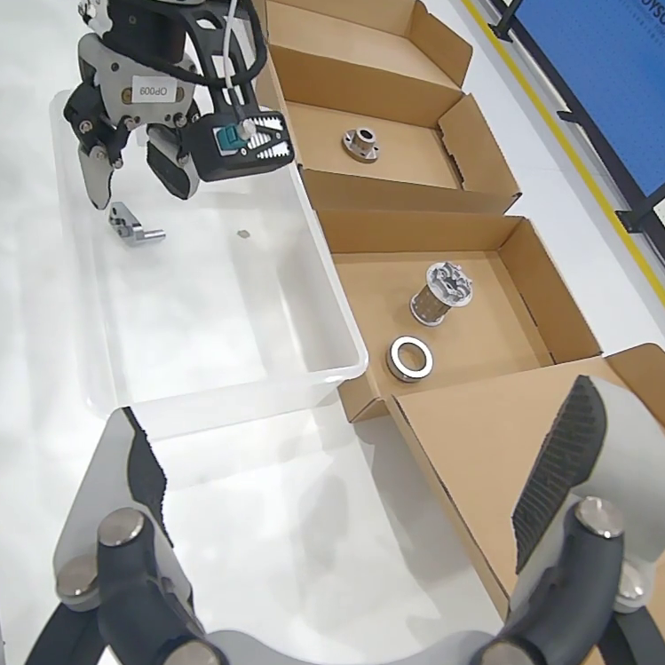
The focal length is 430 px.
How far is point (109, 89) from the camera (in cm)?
27.9
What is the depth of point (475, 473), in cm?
33.4
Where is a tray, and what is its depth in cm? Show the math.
Location: (223, 323)
Endpoints: (72, 271), (319, 229)
Size in the image = sqrt((319 - 72)^2 + (271 - 229)^2) = 251 px
True size: about 22.0 cm
Depth = focal length * true size / size in the image = 430 * 22.0 / 251 = 37.7 cm
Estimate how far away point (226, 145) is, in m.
0.26
